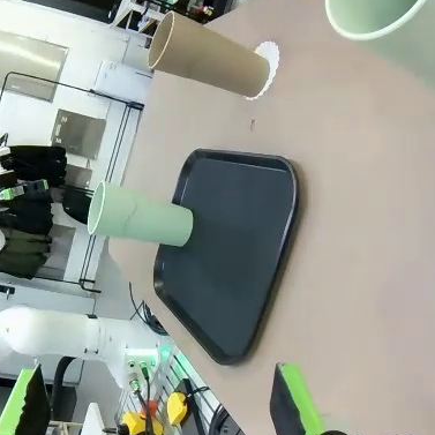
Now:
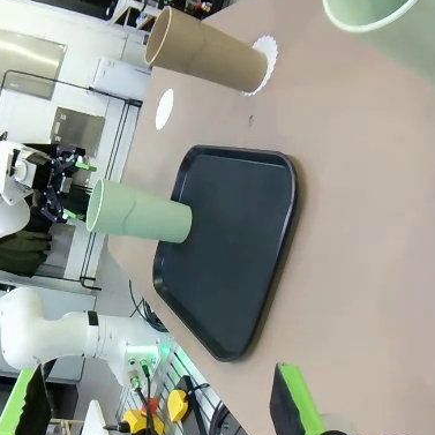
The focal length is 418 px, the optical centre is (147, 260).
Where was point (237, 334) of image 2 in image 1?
[237, 337]
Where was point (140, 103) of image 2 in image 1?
[141, 106]
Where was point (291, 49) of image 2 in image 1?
[293, 54]
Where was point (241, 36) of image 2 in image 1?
[243, 41]
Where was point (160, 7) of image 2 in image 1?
[162, 11]
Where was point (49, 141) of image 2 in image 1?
[49, 143]
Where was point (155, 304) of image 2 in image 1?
[155, 306]
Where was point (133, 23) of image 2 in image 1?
[135, 26]
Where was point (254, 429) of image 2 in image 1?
[253, 432]
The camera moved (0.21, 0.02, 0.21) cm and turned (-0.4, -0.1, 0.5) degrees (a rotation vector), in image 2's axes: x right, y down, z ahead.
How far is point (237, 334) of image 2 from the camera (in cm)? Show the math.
Match in image 1: (237, 337)
Lens distortion: small
With the camera's turn undone = (237, 337) rotated by (0.4, 0.1, -0.5) degrees = (238, 333)
Disparity in x = 238 − 237 = 1 px, too small to triangulate
Estimated depth ≈ 50.4 cm
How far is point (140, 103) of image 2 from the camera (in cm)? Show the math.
Match in image 1: (141, 106)
Lens distortion: too large to triangulate
Estimated depth ≈ 419.8 cm
